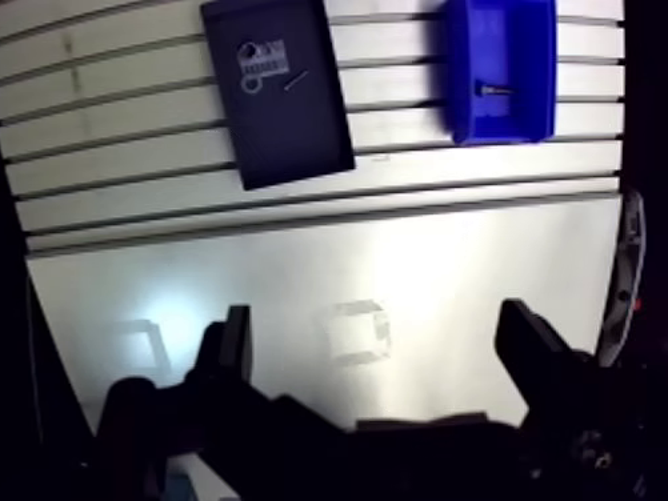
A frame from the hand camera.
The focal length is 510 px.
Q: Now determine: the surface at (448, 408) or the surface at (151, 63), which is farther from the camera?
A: The surface at (448, 408)
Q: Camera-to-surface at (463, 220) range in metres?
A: 0.611 metres
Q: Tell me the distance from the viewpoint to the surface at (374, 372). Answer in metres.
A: 0.688 metres
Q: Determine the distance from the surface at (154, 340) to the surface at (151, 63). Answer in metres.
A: 0.355 metres
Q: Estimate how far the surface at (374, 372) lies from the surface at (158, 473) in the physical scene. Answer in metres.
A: 0.598 metres
